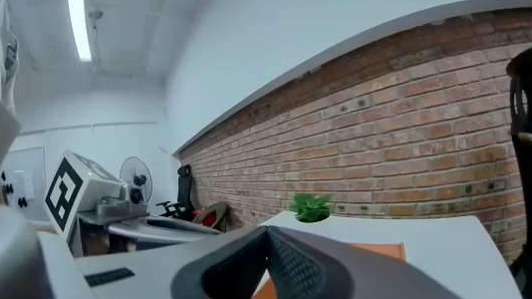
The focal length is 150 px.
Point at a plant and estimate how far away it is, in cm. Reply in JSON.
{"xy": [310, 209], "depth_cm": 40.4}
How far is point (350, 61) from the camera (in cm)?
58.0
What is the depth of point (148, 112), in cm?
265.8
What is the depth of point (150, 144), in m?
2.632
